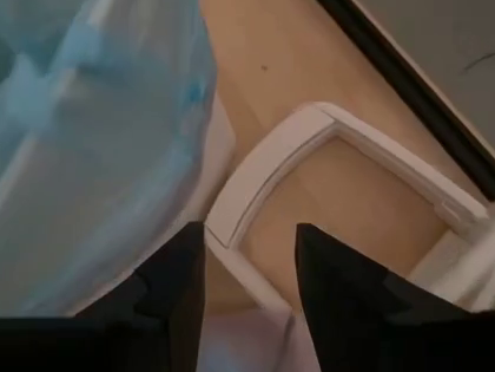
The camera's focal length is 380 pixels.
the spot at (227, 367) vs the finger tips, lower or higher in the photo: Lower.
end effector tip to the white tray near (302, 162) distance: 30cm.
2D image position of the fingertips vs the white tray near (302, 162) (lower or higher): Lower.
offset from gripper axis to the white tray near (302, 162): Right by 8cm and down by 7cm.
